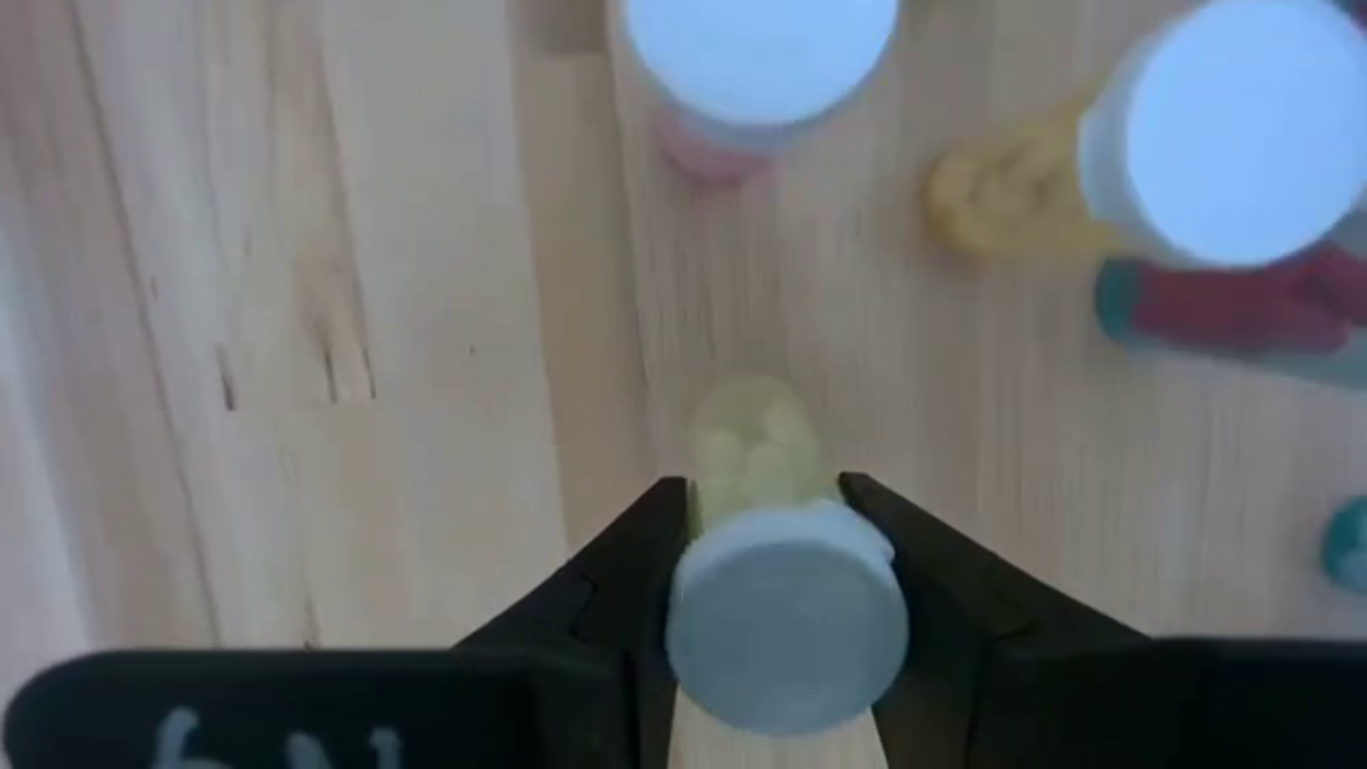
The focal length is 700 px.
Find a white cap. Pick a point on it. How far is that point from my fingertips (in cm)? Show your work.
Where the fingertips would meet: pixel (761, 508), depth ≈ 10.9 cm
White cap: pixel (784, 633), depth ≈ 7.6 cm
Ahead = object depth - fingertip depth = 7.6 - 10.9 = -3.3 cm
Right of the fingertips ≈ -0.1 cm
Down from the fingertips ≈ 0.8 cm
Total distance = sqrt(ahead^2 + right^2 + down^2) = sqrt((-3.3)^2 + (-0.1)^2 + 0.8^2) = 3.4 cm
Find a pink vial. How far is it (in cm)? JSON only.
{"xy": [752, 63], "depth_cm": 6.4}
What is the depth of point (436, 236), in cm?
16.9
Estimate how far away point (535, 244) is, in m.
0.170
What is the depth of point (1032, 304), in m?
0.130
